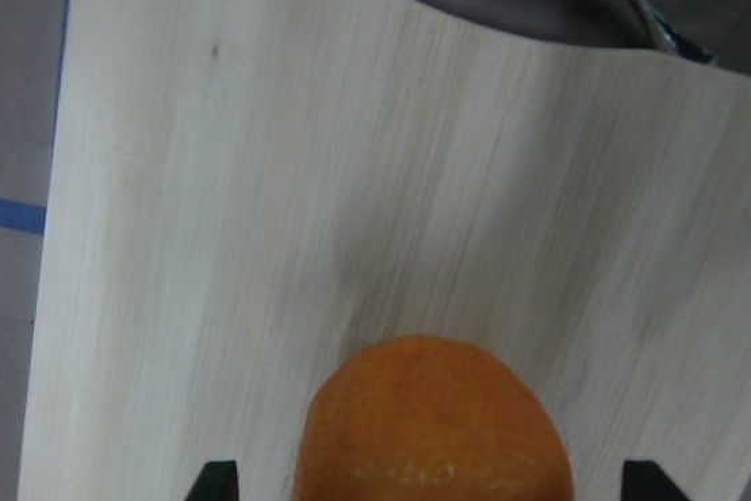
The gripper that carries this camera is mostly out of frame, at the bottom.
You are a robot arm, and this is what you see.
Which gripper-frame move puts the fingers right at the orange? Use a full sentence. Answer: It needs 0 mm to the right, 13 mm up and 25 mm back.
